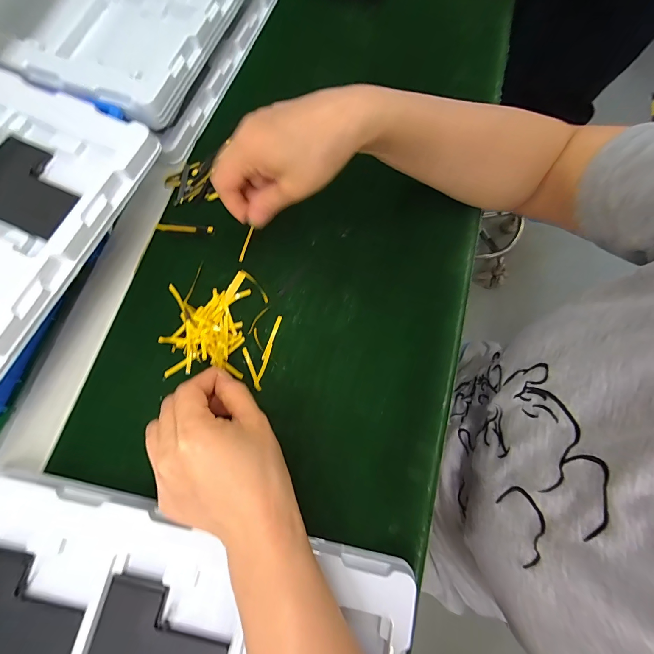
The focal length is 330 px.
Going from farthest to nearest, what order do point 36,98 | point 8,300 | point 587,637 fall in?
point 36,98
point 8,300
point 587,637

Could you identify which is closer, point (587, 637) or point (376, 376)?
point (587, 637)

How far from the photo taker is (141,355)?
288 mm

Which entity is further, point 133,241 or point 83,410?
point 133,241

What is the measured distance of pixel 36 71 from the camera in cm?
29.1

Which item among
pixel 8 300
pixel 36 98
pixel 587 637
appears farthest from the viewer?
pixel 36 98

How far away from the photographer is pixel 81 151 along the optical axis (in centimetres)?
25.6

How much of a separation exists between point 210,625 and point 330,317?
238 mm

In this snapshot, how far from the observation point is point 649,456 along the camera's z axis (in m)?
0.165

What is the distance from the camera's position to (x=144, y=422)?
0.271m

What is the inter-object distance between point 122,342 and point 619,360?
14.45 inches

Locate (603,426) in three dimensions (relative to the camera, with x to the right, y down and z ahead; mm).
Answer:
(167, 60, 201)

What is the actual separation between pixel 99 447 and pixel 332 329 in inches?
8.28

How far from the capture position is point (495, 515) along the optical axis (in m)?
0.233

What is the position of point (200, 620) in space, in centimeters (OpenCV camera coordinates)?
(-8.7, 20.0, 22.7)

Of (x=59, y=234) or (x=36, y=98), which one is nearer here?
(x=59, y=234)

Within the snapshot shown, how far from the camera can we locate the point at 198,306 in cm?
29.7

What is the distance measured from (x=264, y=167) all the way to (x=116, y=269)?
0.181 metres

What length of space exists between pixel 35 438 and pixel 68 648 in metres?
0.147

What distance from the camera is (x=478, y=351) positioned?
0.511 meters

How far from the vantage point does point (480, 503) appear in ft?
0.831

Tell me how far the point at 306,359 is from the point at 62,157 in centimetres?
24.6

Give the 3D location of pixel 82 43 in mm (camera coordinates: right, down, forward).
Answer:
(-220, -256, 300)
